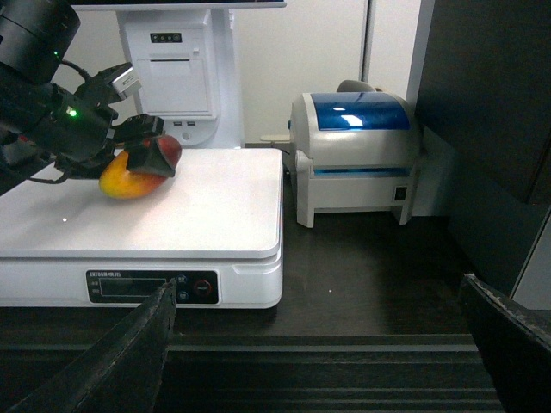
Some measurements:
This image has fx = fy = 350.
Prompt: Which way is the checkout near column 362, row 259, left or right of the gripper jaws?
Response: Right

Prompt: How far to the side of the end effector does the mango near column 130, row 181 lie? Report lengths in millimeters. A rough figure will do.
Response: Left: 178 mm

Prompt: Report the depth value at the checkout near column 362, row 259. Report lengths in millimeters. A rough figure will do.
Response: 464 mm

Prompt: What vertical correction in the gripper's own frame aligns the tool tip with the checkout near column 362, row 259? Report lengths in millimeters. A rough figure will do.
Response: Down: 215 mm

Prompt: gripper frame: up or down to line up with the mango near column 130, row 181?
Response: Down

